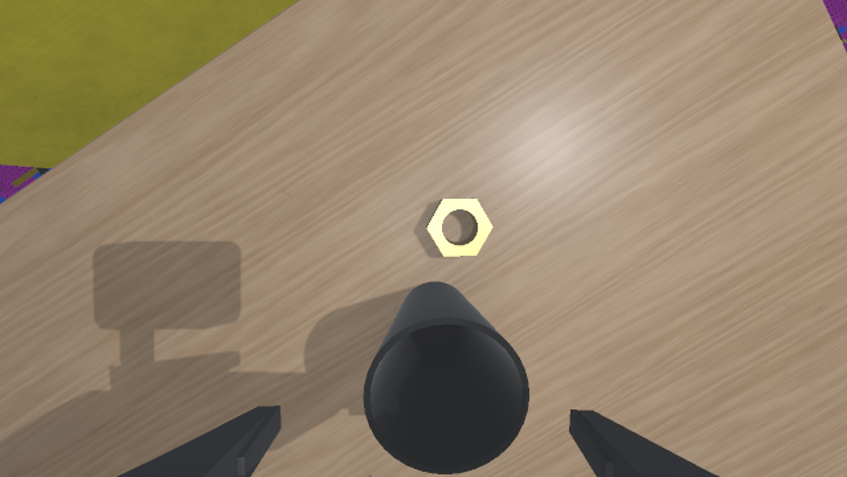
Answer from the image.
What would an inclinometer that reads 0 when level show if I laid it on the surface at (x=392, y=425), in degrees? 84
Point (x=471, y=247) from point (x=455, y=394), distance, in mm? 92
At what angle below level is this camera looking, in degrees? 83
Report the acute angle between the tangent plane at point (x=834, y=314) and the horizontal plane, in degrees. 0
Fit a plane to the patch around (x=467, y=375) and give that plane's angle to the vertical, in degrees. 6
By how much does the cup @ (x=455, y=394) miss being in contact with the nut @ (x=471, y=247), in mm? 20
